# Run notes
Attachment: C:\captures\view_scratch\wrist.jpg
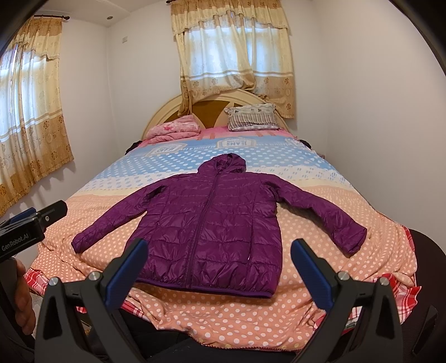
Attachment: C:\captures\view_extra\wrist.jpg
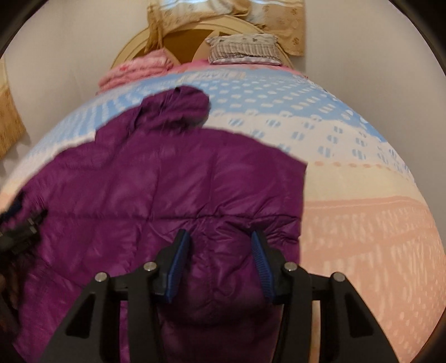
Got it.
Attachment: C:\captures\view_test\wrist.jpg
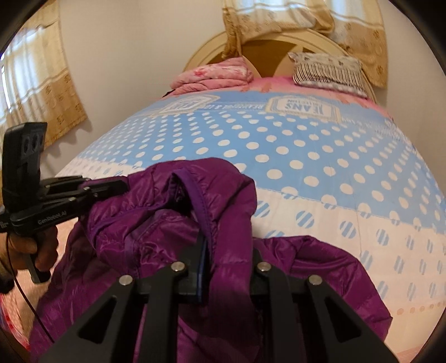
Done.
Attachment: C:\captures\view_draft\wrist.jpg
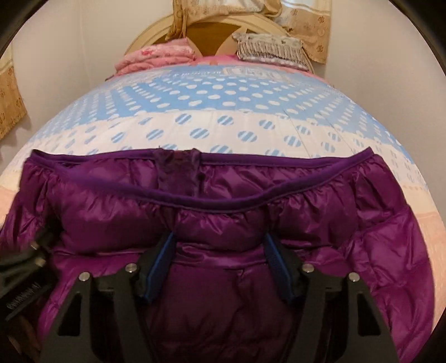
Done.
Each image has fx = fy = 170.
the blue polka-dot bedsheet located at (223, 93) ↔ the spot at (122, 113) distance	253 mm
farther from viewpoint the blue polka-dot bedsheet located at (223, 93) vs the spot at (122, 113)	the blue polka-dot bedsheet located at (223, 93)
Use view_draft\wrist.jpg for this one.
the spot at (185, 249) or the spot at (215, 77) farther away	the spot at (215, 77)
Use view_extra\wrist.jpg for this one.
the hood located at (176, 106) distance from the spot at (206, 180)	228 mm
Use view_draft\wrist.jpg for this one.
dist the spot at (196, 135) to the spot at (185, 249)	188 mm
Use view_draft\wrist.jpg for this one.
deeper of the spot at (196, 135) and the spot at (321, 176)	the spot at (196, 135)
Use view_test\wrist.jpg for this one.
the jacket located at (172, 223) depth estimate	116 mm
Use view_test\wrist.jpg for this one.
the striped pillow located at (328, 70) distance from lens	753 mm
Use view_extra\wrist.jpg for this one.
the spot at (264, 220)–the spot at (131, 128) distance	281 mm
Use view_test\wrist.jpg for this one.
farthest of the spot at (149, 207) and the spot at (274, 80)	the spot at (274, 80)
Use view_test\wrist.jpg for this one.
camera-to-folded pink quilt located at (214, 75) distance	962 mm
